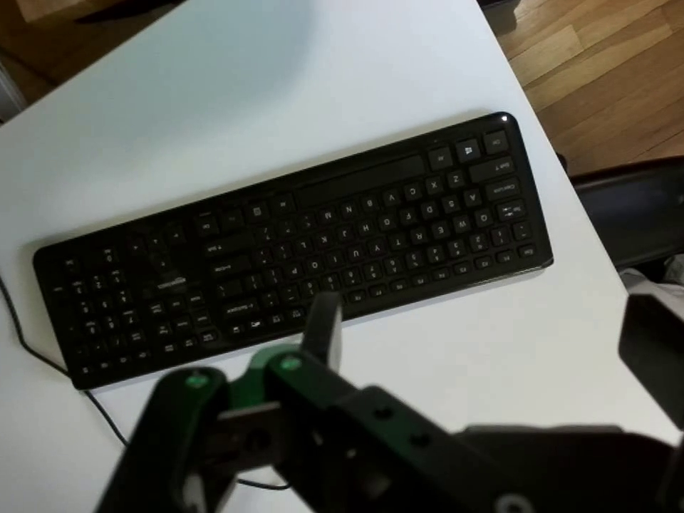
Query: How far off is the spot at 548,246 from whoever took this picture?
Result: 43.3 cm
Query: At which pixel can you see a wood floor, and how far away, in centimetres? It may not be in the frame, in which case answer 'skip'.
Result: 632,85, 110.0 cm
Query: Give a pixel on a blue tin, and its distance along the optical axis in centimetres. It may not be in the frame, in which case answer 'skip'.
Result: skip
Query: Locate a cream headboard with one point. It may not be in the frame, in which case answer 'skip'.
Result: skip
